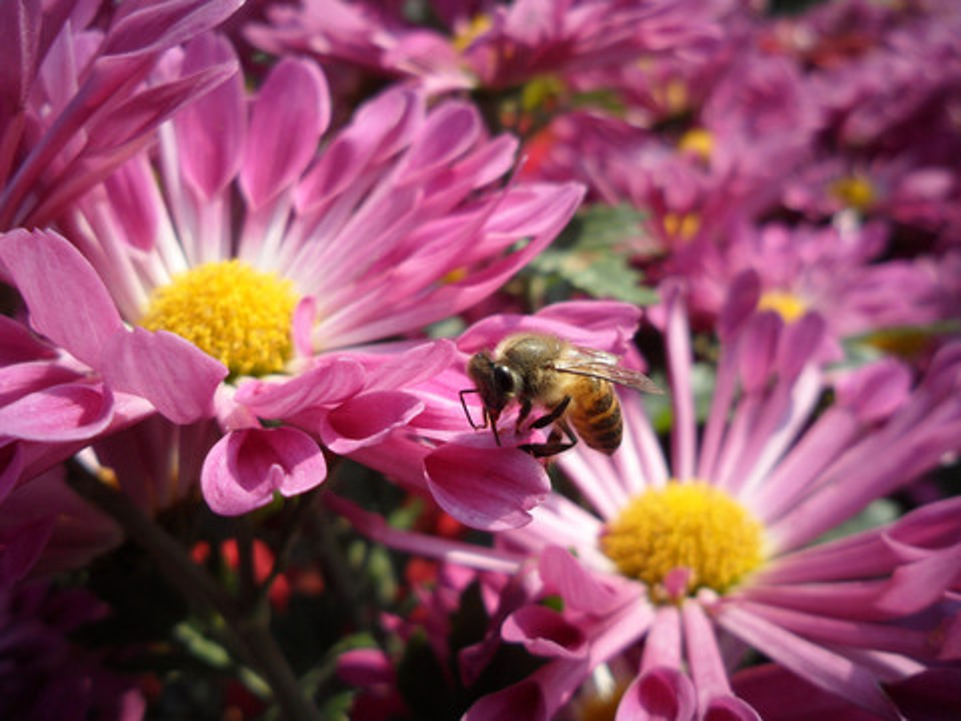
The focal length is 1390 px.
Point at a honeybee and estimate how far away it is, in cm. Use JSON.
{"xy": [553, 391], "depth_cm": 9.9}
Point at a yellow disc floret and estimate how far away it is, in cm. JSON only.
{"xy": [685, 539], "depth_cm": 11.0}
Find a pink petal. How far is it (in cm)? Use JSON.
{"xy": [561, 323], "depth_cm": 9.1}
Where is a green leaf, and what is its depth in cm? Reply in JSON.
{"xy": [595, 257], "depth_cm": 12.2}
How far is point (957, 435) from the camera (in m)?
0.101
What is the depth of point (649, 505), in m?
0.114
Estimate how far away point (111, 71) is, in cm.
8.3
